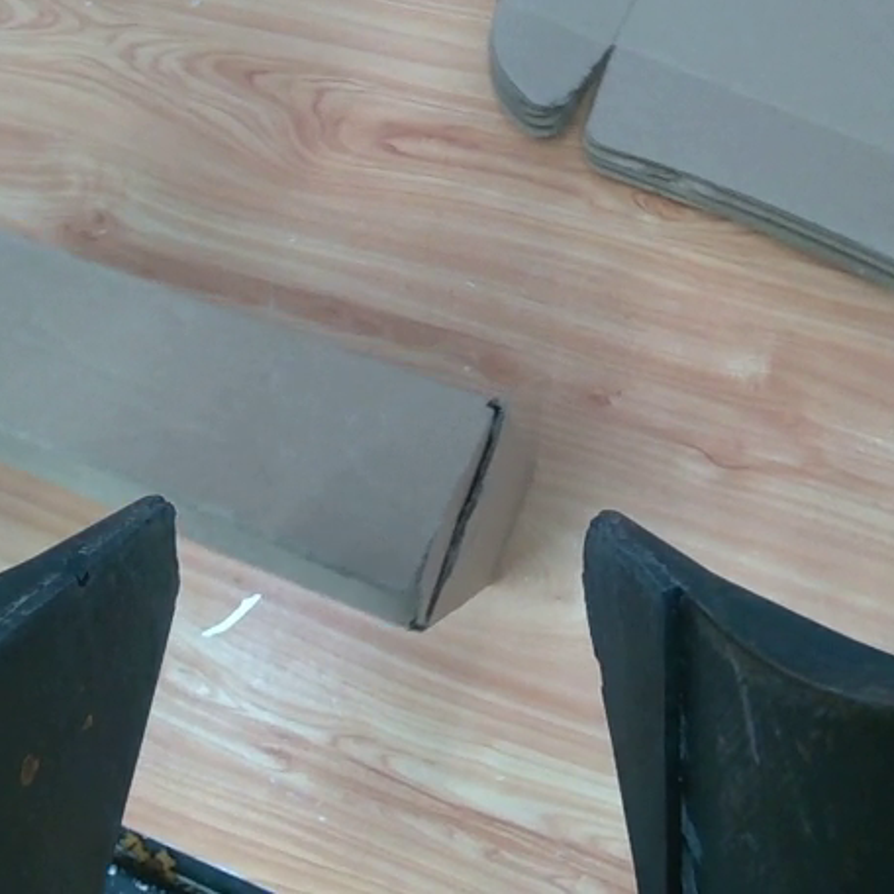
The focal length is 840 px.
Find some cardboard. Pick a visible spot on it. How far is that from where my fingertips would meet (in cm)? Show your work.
Where the fingertips would meet: pixel (377, 520), depth: about 14.9 cm
Cardboard: pixel (342, 467), depth: about 20.3 cm
Ahead = object depth - fingertip depth = 20.3 - 14.9 = 5.4 cm
Right of the fingertips: about -1.1 cm
Down from the fingertips: about -0.6 cm
Distance = sqrt(ahead^2 + right^2 + down^2) = sqrt(5.4^2 + (-1.1)^2 + (-0.6)^2) = 5.5 cm
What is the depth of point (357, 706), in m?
0.39
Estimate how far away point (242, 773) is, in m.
0.39
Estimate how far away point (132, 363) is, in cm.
21.9
